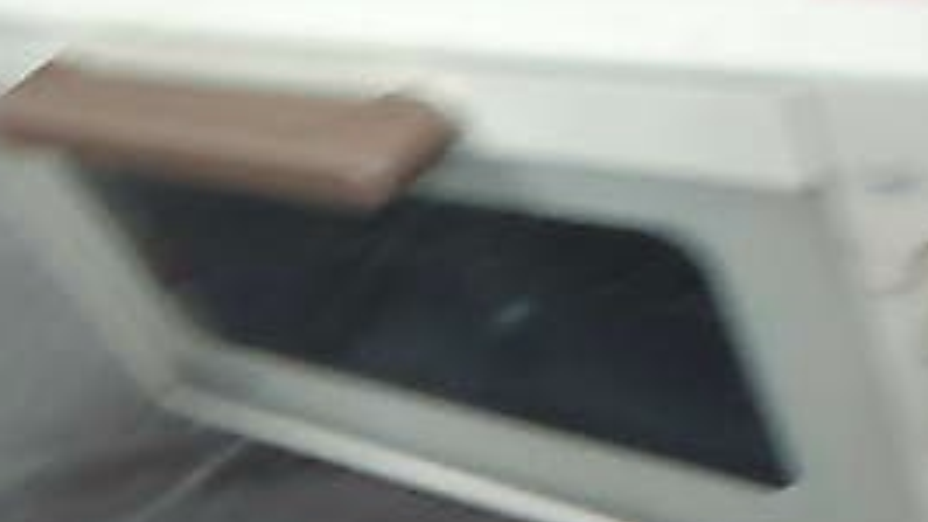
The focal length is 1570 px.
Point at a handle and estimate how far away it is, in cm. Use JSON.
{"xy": [320, 148], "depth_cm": 32.9}
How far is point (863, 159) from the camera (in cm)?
27.1
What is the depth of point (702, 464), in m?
0.391
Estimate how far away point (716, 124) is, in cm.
28.6
